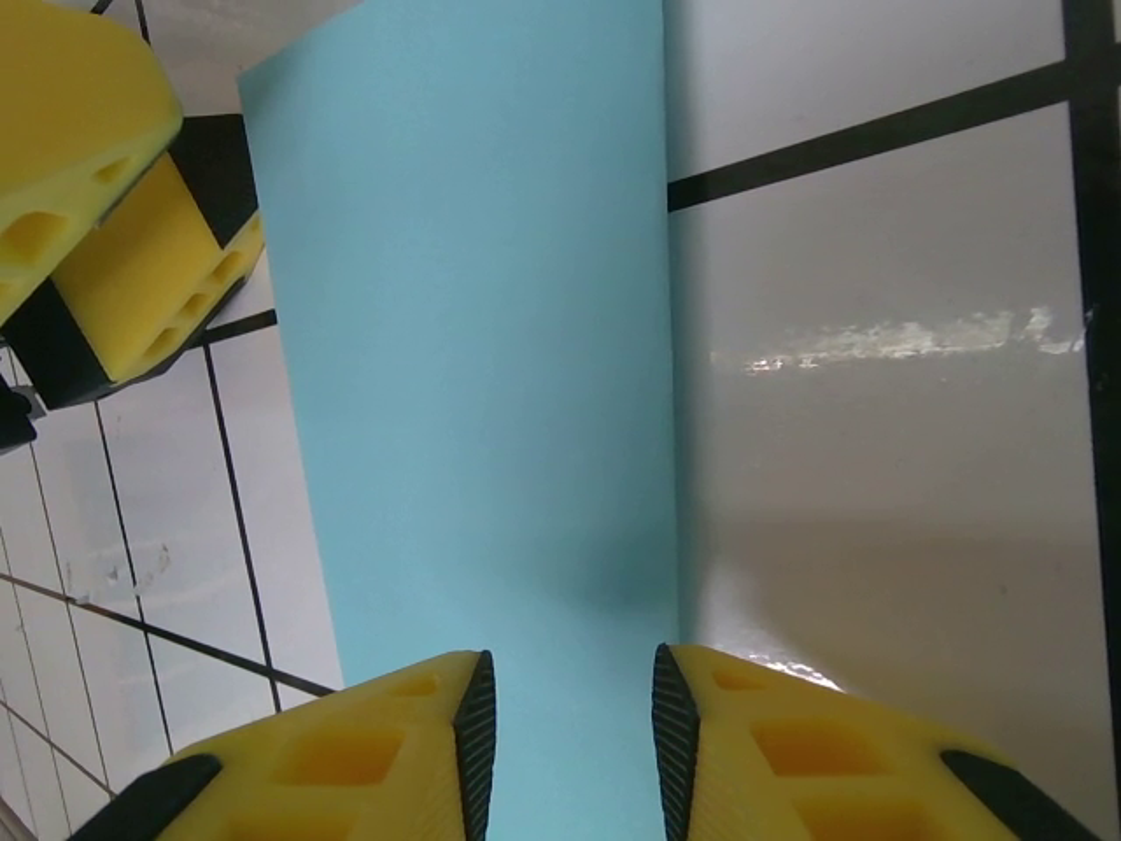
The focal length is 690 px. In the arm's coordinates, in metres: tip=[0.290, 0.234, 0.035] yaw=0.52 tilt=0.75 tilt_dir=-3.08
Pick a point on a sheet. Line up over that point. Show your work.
Sheet: at (475, 351)
Where the gripper would land: (656, 630)
Gap right in the image ≈ -0.033 m
Gap up in the image ≈ 0.043 m
Image right, in the arm's axes = (cos(yaw), sin(yaw)) = (cos(0.52), sin(0.52)) = (0.868, 0.497)
Image up, in the arm's axes = (-sin(yaw), cos(yaw)) = (-0.497, 0.868)
Move = gap right × image right + gap up × image up = -0.033 × (0.868, 0.497) + 0.043 × (-0.497, 0.868) = (-0.050, 0.021) m
Target = tip + move = (0.290, 0.234) + (-0.050, 0.021) = (0.240, 0.255) m
Distance to move = √((-0.050)² + 0.021²) = 0.054 m
Lined up to begin with (within 0.02 m)? 0.054 ≥ 0.02, so no
